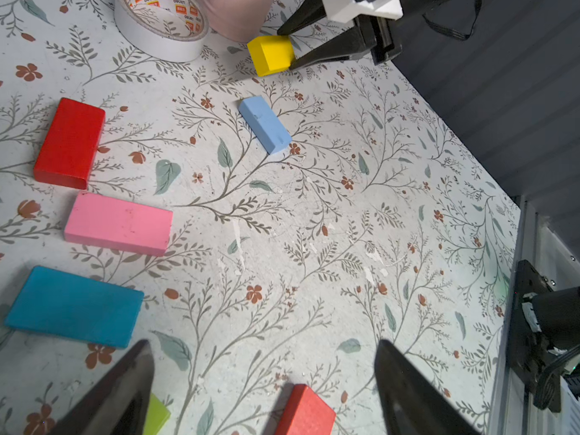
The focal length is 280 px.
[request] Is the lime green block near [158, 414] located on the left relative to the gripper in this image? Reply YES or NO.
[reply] YES.
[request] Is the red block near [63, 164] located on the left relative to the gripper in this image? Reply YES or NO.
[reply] YES.
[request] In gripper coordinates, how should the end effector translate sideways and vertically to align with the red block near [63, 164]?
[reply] Left by 13.0 cm / up by 2.1 cm.
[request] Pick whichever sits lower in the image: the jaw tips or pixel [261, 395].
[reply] Pixel [261, 395].
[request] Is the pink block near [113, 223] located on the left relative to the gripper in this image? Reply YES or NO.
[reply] YES.
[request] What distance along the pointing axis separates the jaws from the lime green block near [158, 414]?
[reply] 2.2 cm.
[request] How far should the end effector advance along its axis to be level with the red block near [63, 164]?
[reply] 11.1 cm.
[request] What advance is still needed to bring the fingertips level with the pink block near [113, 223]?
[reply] 9.3 cm.
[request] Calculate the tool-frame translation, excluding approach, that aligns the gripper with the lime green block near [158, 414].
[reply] Left by 5.5 cm / down by 7.6 cm.
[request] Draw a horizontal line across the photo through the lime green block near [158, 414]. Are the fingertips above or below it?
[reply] Above.
